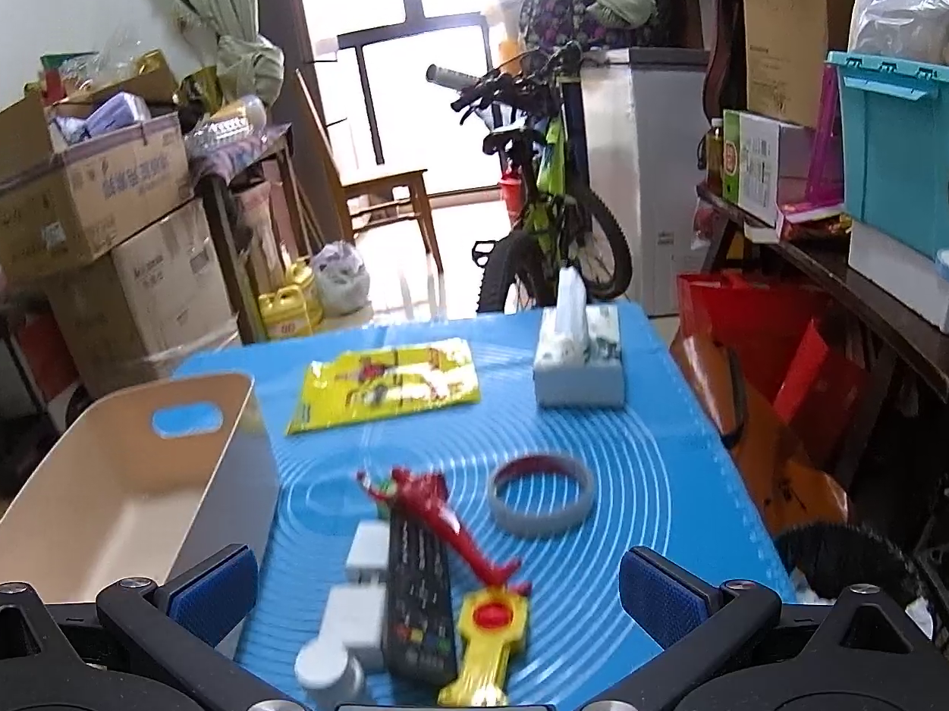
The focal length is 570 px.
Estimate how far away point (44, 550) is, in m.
0.39
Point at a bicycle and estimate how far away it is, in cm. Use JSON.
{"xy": [549, 215], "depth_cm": 116.0}
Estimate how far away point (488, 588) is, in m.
0.37
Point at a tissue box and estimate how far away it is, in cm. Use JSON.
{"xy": [579, 359], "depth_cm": 54.8}
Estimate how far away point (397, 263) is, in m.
2.47
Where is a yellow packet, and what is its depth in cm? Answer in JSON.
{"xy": [390, 382], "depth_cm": 65.9}
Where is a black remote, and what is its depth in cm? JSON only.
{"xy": [420, 609], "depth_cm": 36.1}
